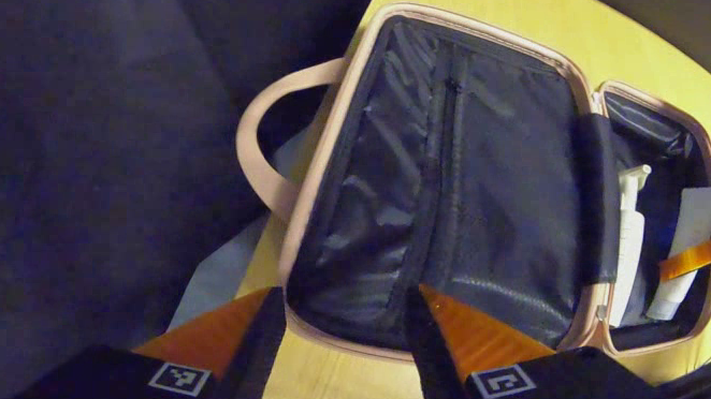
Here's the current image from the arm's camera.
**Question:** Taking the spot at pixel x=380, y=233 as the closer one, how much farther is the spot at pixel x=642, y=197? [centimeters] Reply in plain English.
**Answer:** The gap is 5.7 cm.

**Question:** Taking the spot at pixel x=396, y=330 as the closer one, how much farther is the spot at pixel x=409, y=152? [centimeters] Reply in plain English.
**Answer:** The gap is 5.0 cm.

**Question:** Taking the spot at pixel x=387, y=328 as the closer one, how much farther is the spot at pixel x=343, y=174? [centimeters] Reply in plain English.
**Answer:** The gap is 3.5 cm.

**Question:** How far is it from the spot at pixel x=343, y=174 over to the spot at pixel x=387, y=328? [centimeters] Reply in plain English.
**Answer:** Around 12.0 cm.

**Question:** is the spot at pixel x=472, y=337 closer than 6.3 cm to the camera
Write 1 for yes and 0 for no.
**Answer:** 0

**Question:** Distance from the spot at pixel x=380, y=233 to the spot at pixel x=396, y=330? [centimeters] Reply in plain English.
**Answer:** Approximately 7.3 cm.

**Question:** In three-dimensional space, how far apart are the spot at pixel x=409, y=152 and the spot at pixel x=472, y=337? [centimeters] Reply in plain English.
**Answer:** Roughly 17.3 cm.

